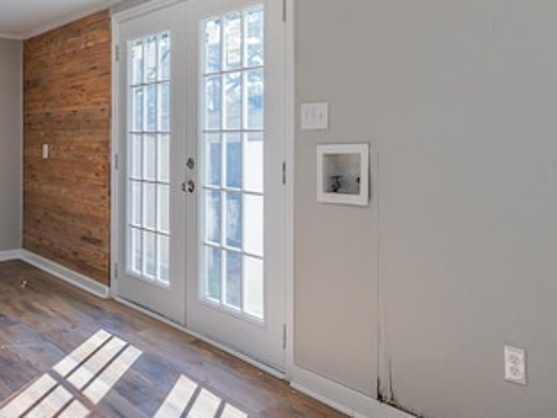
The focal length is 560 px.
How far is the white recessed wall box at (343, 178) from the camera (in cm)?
258.8
